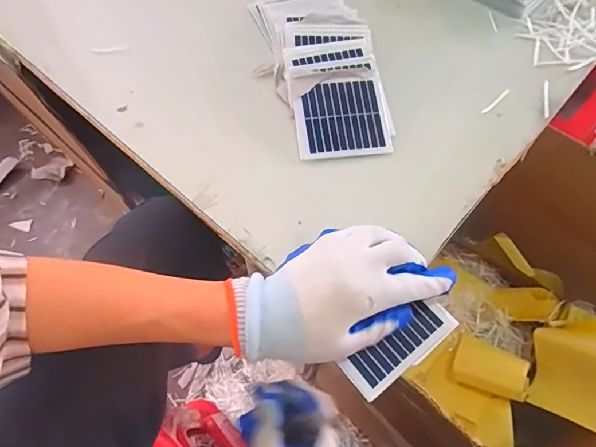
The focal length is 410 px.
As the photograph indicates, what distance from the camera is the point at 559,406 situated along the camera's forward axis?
28.00 inches

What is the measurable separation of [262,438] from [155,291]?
0.144 m

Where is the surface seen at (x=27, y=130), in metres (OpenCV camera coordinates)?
(-0.978, -0.336, 1.472)

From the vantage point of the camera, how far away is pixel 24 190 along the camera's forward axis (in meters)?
1.349

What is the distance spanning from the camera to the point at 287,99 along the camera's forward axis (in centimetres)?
43.8

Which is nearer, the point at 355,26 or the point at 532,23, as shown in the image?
the point at 355,26

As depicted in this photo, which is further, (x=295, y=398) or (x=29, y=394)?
(x=29, y=394)

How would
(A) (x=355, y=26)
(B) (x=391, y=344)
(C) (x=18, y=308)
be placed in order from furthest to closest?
(A) (x=355, y=26), (B) (x=391, y=344), (C) (x=18, y=308)

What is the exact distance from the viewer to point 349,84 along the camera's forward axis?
0.431m

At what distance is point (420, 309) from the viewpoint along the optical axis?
1.079 feet

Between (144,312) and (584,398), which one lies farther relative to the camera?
(584,398)

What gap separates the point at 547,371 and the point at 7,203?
1.535 meters

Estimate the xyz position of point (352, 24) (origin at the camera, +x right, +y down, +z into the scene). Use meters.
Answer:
(0.062, -0.228, 0.469)

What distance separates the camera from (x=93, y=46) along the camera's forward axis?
0.815m

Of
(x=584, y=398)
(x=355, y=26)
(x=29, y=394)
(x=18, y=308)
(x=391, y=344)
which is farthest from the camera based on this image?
(x=584, y=398)

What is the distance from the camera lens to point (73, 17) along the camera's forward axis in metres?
0.759

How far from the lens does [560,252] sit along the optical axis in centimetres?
89.6

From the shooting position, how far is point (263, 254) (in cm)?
35.7

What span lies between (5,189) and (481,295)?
1.444 metres

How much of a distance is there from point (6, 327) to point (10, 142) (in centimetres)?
157.5

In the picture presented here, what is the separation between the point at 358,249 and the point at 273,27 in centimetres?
31.9

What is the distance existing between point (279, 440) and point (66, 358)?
0.250m

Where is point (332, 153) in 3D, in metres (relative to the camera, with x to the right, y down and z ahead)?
(0.035, -0.070, 0.407)
